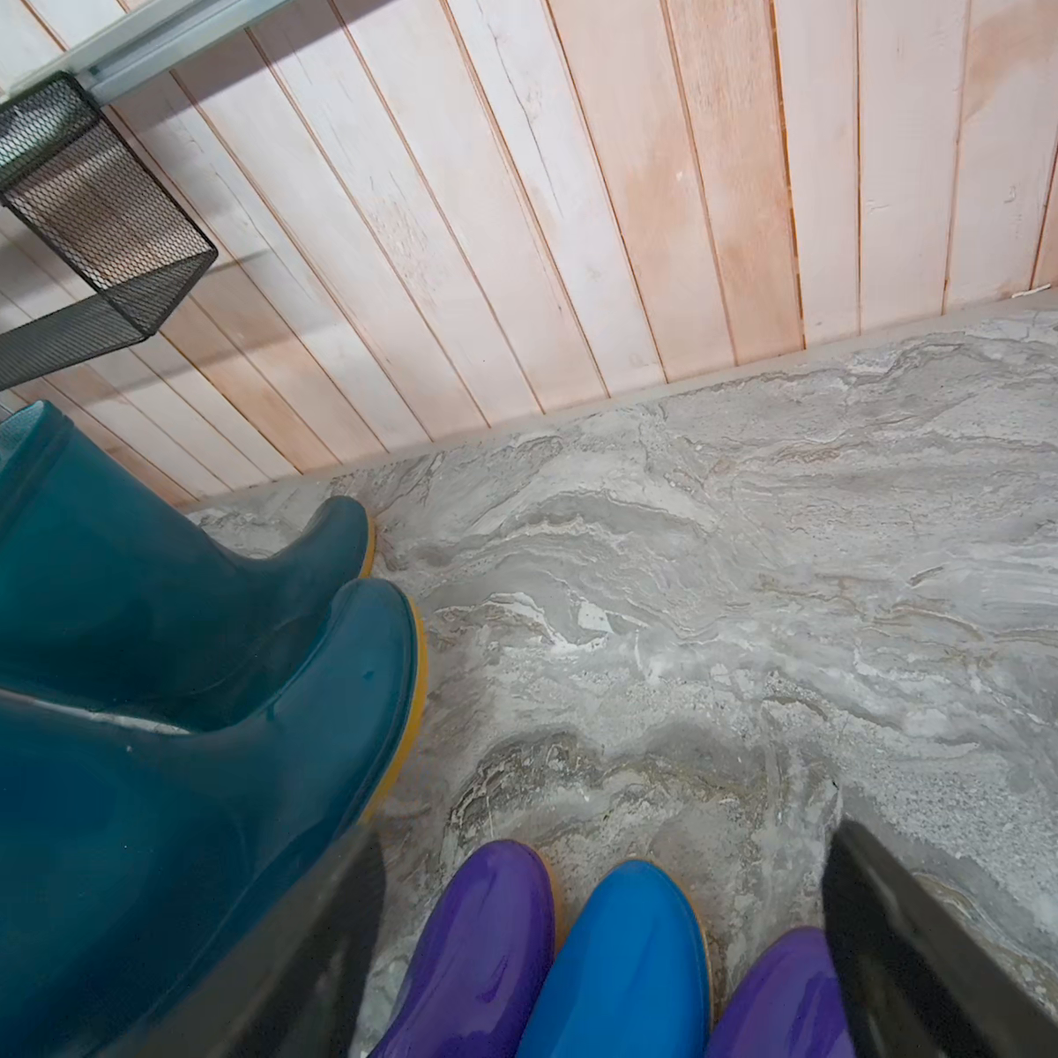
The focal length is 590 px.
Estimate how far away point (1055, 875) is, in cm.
29.2
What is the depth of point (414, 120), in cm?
45.2
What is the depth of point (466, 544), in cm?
56.1
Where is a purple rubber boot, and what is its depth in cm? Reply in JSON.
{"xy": [486, 945], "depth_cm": 32.1}
